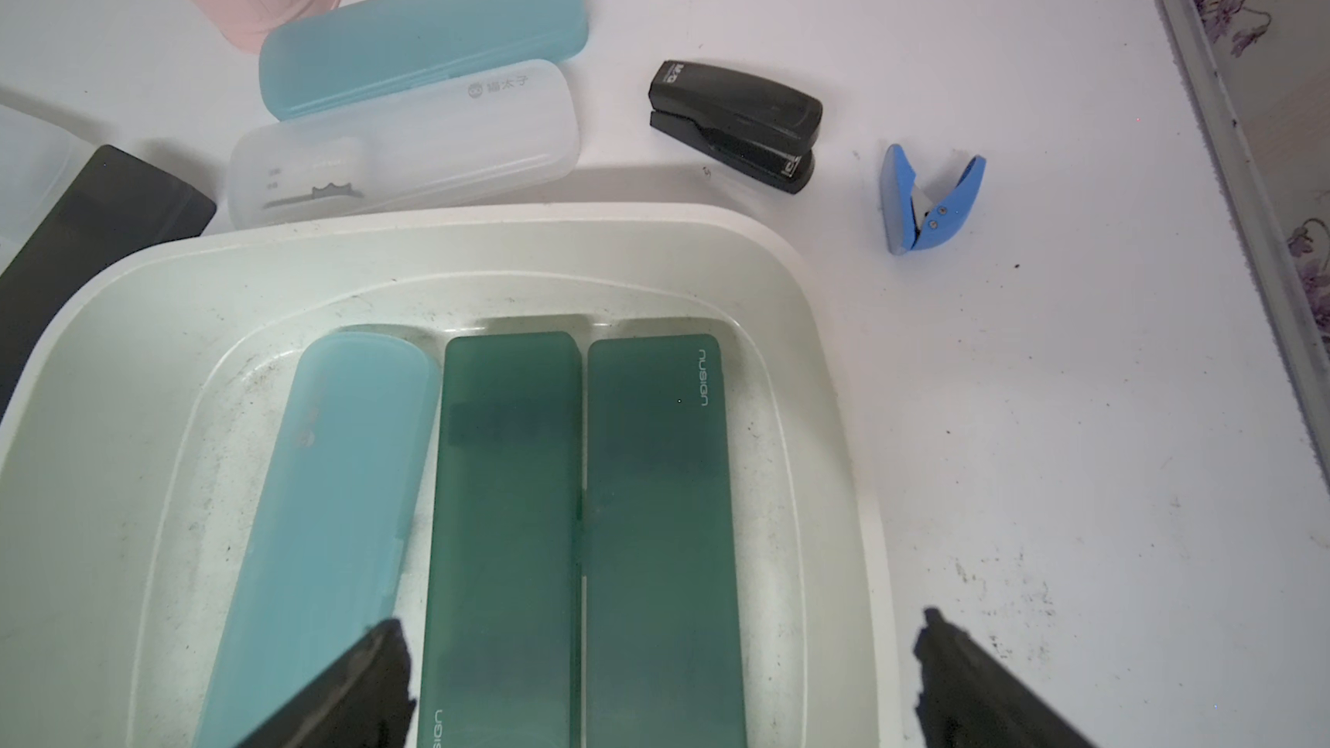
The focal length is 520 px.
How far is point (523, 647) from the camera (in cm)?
23.6
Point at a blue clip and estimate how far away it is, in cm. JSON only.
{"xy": [914, 229], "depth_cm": 28.6}
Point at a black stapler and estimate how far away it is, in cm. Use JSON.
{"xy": [739, 116], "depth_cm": 29.0}
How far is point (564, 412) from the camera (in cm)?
26.5
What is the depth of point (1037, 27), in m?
0.342
